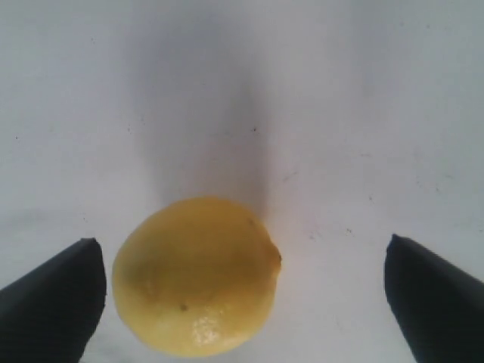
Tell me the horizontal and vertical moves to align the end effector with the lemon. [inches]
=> Just 0.6 inches to the left and 0.2 inches down.
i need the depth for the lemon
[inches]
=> Somewhere near 4.7 inches.
